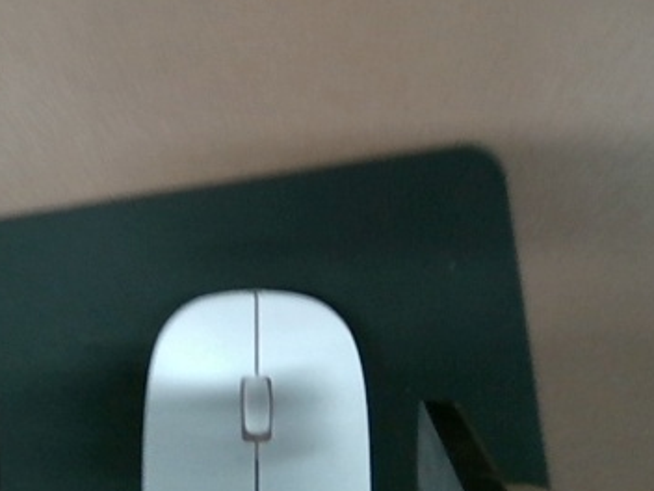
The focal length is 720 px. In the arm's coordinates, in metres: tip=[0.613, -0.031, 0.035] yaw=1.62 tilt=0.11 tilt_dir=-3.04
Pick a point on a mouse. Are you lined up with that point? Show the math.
Mouse: pixel (257, 445)
Where the gripper would land: (213, 416)
Error right in the picture ≈ 0.011 m
Error up in the picture ≈ -0.008 m
Picture right, in the arm's axes = (cos(yaw), sin(yaw)) = (cos(1.62), sin(1.62)) = (-0.049, 0.999)
Picture up, in the arm's axes = (-sin(yaw), cos(yaw)) = (-0.999, -0.049)
Move = error right × picture right + error up × picture up = 0.011 × (-0.049, 0.999) + (-0.008) × (-0.999, -0.049) = (0.007, 0.011) m
Goal = tip + move = (0.613, -0.031) + (0.007, 0.011) = (0.620, -0.020) m
Length of the move = √(0.007² + 0.011²) = 0.013 m
Lined up (within 0.02 m)? 0.013 < 0.02, so yes
